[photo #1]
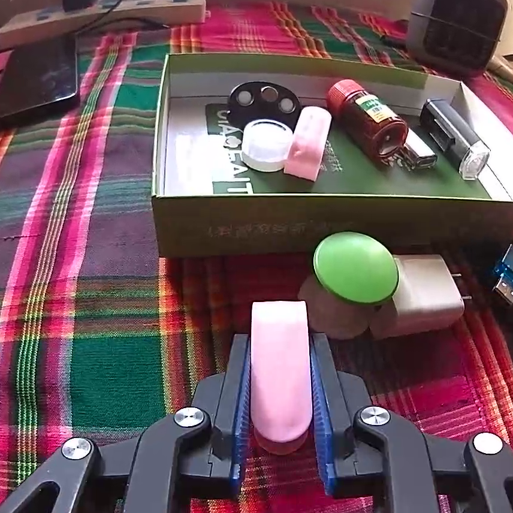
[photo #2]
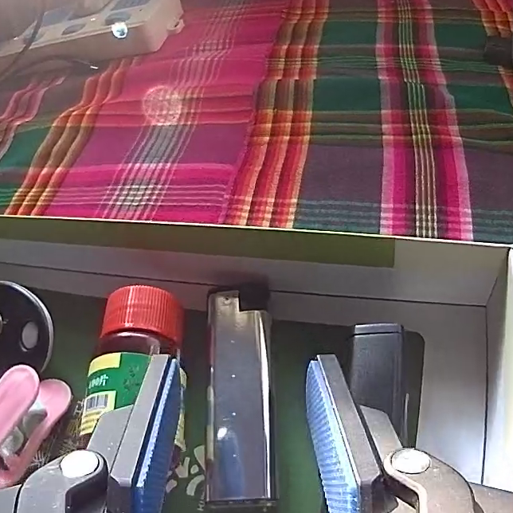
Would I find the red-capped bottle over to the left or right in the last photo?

left

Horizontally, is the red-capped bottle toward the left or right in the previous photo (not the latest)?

right

